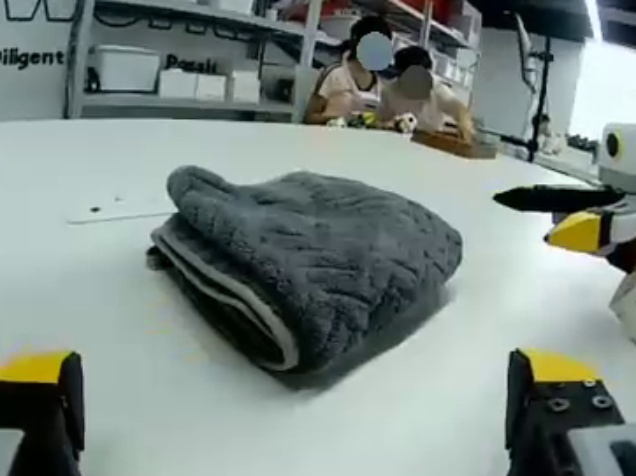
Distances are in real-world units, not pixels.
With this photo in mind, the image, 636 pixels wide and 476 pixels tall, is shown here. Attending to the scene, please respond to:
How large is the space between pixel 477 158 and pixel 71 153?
1.297 m

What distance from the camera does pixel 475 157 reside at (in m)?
1.283

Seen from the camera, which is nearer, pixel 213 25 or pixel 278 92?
pixel 213 25

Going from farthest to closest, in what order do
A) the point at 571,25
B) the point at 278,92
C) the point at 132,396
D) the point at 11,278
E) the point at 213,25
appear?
the point at 571,25, the point at 278,92, the point at 213,25, the point at 11,278, the point at 132,396

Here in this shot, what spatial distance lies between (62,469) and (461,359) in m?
0.221

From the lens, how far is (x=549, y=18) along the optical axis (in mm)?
4044

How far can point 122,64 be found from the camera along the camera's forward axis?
5.820 feet

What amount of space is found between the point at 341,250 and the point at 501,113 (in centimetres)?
574.7

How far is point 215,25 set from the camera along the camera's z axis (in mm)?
2409

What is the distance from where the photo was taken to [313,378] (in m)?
0.187

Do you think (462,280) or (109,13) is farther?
(109,13)

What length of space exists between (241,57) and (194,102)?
0.885m

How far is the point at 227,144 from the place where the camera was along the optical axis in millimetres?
705

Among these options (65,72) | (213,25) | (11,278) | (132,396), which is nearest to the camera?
(132,396)

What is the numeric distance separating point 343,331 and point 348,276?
0.029m

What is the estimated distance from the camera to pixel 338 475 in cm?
13.3

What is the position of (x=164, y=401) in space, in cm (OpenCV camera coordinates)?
(-6.8, 7.7, 14.9)

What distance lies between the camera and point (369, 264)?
20.7 centimetres

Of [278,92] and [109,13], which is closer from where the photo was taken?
[109,13]

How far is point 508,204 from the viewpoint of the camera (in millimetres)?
370

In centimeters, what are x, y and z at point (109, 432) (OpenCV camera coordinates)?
(-8.4, 8.6, 12.3)

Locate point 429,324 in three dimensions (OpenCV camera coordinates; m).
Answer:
(0.079, 0.062, 0.252)

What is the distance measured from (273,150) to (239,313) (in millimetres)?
579
